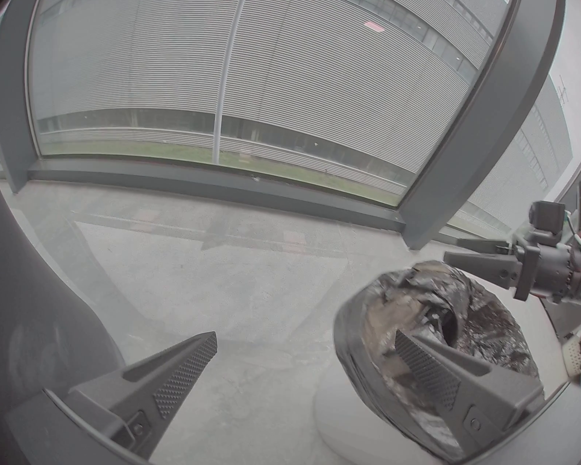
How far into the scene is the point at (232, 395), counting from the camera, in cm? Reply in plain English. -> The camera is separated from the point at (232, 395) by 21.4 centimetres.
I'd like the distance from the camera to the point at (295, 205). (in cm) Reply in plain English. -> Along the camera's viewing axis, the point at (295, 205) is 52.7 centimetres out.
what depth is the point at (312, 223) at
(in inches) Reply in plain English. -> The range from the camera to the point at (312, 223) is 20.9 inches.
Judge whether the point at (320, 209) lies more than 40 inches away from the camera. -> No
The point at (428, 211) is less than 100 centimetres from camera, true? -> Yes
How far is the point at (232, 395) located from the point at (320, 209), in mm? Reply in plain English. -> Measured in 3D, the distance from the point at (232, 395) to the point at (320, 209) is 475 millimetres.
